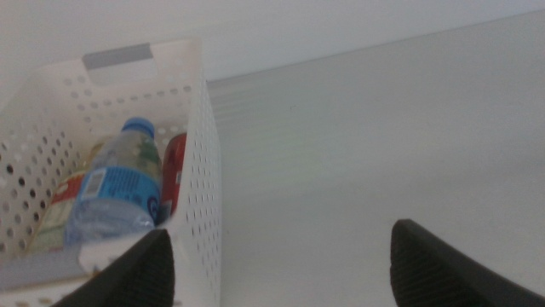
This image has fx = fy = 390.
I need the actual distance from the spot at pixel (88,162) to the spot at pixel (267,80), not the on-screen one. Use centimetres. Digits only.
29.5
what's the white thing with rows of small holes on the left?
a perforated plastic basket
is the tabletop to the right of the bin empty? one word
Yes
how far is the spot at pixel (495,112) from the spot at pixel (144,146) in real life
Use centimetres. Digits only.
39.7
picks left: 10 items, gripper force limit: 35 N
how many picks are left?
There are 10 items left to pick.
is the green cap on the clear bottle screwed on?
The clear bottle's cap is blue, not green.
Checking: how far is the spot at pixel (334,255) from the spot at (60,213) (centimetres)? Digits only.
23.9
